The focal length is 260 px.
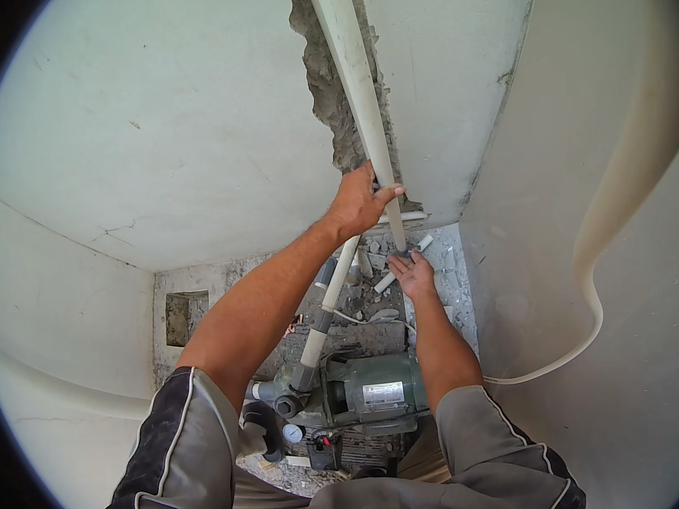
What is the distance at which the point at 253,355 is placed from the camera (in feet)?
0.841

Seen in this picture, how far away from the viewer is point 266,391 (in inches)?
22.35

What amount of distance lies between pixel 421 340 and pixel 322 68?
474 millimetres

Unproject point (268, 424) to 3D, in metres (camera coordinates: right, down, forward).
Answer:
(-0.238, 0.539, 0.682)

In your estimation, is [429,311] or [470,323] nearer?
[429,311]

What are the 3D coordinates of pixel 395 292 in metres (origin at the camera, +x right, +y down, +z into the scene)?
(0.162, 0.113, 0.748)

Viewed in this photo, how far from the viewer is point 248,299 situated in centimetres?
27.2

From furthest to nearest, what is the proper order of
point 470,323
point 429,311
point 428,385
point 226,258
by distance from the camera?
point 226,258 → point 470,323 → point 429,311 → point 428,385

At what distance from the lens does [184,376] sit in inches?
7.77

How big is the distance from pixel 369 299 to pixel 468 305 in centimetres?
29.0

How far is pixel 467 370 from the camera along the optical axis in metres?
0.341

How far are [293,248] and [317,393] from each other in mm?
317

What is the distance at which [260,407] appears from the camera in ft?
2.358

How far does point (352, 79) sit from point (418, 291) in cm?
45.7

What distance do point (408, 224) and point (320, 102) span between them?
47.7 cm

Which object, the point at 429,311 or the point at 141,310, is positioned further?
the point at 141,310

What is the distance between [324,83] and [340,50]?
14.2 centimetres

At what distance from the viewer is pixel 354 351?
633 millimetres

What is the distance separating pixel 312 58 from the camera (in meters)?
0.257

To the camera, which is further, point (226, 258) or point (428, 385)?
point (226, 258)

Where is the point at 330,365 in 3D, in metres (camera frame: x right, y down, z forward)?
(-0.023, 0.232, 0.511)

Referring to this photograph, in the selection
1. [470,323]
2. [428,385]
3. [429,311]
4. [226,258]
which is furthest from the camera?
[226,258]

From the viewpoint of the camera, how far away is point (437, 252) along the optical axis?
28.79 inches
